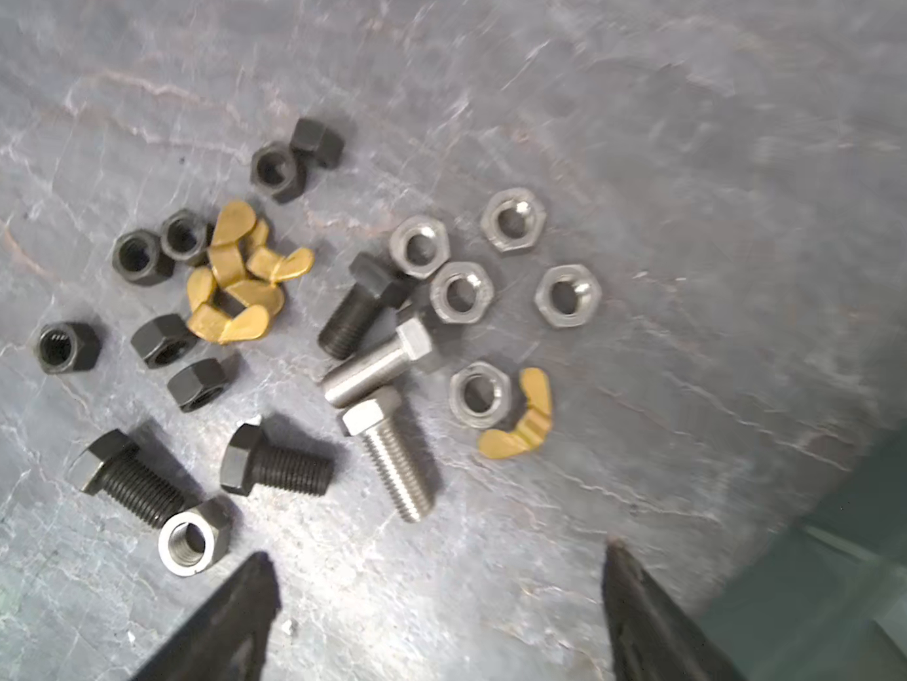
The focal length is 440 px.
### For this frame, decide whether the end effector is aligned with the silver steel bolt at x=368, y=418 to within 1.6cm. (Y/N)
N.

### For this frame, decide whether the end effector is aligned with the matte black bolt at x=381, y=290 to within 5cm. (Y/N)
Y.

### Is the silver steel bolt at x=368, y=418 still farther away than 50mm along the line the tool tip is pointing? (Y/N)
Y.

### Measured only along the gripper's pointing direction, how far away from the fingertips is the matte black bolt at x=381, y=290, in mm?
99mm.

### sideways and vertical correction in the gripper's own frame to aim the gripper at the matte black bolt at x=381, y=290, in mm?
23mm left, 24mm up.

